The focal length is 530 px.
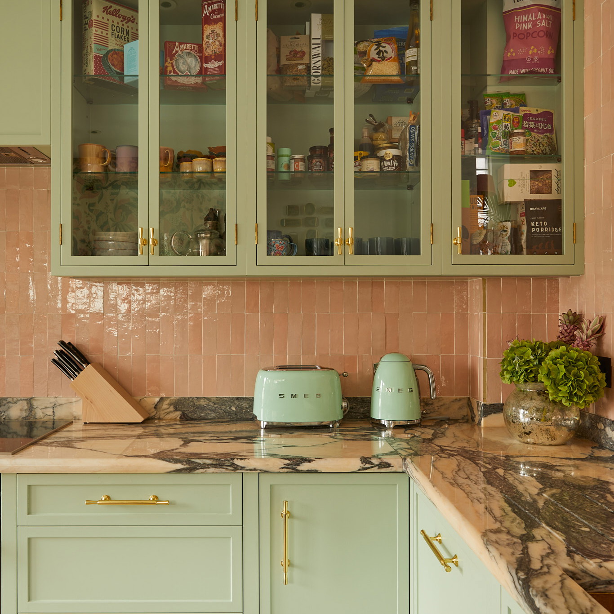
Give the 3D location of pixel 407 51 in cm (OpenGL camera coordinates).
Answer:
(34, 85, -178)

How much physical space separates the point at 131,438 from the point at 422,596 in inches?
39.5

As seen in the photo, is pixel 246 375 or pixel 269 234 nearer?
pixel 269 234

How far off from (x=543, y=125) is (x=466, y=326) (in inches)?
30.4

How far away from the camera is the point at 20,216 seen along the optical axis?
6.82ft

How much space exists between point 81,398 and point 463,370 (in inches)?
58.1

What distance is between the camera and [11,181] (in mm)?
2074

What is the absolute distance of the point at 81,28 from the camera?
1.78 metres

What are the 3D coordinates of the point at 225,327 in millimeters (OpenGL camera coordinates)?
(-319, -82, -2084)

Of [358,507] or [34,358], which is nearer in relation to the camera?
[358,507]

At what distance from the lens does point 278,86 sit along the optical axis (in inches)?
70.3

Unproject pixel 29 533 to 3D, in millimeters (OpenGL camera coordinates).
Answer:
(-789, -644, -1515)

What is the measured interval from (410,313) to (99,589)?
1.39m

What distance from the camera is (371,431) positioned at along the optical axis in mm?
1850

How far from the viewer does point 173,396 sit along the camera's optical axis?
2080 mm

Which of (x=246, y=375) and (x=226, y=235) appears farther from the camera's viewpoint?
(x=246, y=375)

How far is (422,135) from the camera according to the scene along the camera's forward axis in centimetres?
176

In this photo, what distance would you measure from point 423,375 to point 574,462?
72 centimetres

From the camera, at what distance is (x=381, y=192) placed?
1789mm

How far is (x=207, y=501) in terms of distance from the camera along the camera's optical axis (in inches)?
59.8

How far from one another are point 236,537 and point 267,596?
0.19 meters
